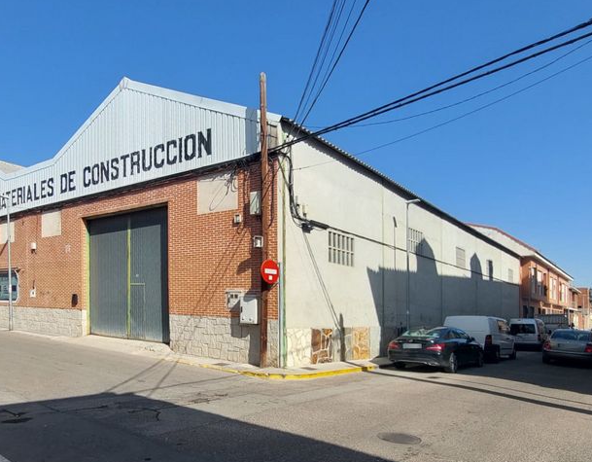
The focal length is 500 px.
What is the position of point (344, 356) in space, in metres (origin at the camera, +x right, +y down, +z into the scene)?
(1.69, 4.36, 17.25)

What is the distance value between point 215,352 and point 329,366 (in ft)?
11.8

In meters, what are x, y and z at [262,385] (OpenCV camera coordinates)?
(-0.76, 3.57, 11.46)

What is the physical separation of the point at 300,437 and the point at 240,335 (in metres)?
8.72

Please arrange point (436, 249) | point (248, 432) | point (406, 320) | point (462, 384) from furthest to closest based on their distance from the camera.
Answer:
point (436, 249)
point (406, 320)
point (462, 384)
point (248, 432)

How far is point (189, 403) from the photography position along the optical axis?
8.93m

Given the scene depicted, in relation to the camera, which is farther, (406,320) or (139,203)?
(406,320)

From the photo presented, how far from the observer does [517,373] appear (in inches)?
599

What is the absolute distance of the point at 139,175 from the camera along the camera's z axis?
18.7m

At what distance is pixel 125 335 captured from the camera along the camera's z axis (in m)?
19.3

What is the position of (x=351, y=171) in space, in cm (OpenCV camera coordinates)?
(208, -222, 1867)

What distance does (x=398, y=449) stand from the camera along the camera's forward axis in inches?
246

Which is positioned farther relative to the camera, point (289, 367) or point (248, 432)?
point (289, 367)

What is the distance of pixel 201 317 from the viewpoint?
53.0ft

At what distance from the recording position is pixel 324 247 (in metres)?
16.6

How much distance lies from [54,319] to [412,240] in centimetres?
1715

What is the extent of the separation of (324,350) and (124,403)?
8354mm

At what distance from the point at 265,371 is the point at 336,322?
4238mm

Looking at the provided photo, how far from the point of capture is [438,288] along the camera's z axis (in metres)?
28.6

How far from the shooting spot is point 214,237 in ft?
52.5

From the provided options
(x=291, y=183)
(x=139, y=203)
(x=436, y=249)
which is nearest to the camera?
(x=291, y=183)

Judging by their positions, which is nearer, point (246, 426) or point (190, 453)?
point (190, 453)

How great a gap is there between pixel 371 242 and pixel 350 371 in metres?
6.66
